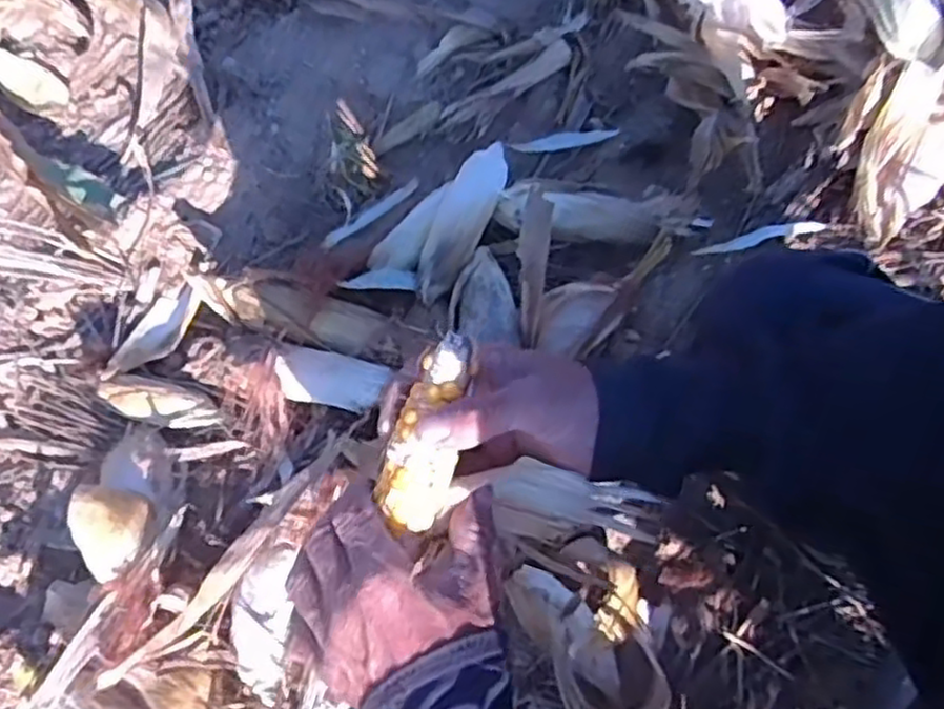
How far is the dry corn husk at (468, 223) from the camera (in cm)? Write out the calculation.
Edges: (500, 142), (421, 300)
True size ≈ 20.9 cm
Size in pixels = √((500 − 421)² + (300 − 142)²) = 177 px
Focal length ≈ 770 px
Distance = focal length × true size / size in pixels = 770 × 20.9 / 177 = 90.9 cm
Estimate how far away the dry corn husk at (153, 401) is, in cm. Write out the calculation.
Edges: (97, 386), (223, 419)
True size ≈ 15.4 cm
Size in pixels = √((223 − 97)² + (419 − 386)²) = 130 px
Distance = focal length × true size / size in pixels = 770 × 15.4 / 130 = 91.2 cm
